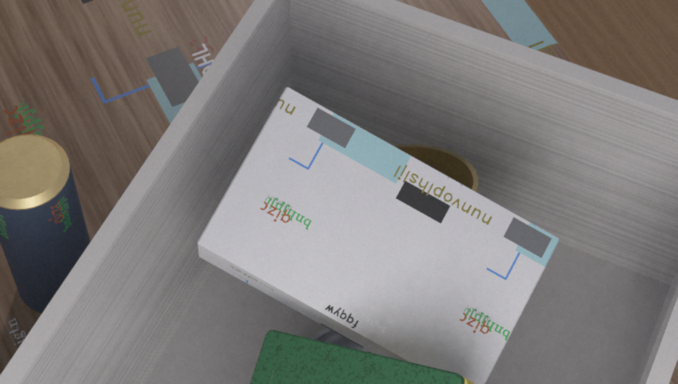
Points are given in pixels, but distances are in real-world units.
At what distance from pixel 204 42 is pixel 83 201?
16.3cm

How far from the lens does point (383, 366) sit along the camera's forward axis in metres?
0.634

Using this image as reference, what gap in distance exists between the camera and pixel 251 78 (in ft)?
2.642

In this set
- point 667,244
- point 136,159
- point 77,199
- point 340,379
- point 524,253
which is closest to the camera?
point 340,379

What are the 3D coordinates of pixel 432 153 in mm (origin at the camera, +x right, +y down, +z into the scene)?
(58, -24, 819)

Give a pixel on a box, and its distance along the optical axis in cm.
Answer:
(375, 242), 68.4 cm

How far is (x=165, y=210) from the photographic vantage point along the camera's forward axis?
0.750 m

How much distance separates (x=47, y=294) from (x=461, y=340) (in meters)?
0.291

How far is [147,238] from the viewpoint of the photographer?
2.428 ft

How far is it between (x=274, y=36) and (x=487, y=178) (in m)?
0.173

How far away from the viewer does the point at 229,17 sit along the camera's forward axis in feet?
3.307

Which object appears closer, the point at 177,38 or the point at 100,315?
the point at 100,315

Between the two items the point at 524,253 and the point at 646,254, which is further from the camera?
the point at 646,254

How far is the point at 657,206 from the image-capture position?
0.818 metres

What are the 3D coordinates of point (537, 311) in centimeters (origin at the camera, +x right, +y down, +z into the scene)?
(13.0, 7.8, 86.5)

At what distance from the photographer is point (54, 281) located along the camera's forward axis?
821 millimetres

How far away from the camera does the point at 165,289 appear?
0.800m

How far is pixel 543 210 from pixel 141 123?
0.965 feet
